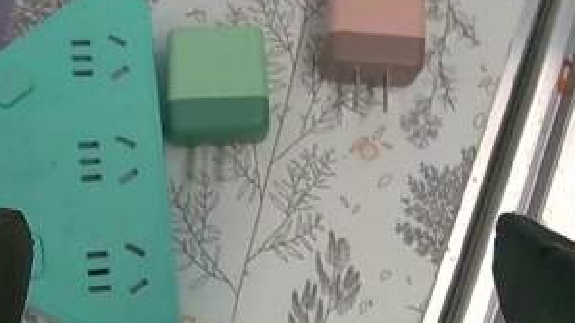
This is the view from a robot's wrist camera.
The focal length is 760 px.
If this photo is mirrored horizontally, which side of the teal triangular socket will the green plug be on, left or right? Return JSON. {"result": "left"}
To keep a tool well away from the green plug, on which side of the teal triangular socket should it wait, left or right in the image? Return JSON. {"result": "left"}
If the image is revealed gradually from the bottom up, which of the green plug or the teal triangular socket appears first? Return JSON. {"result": "the teal triangular socket"}
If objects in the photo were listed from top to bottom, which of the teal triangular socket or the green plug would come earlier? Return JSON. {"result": "the green plug"}
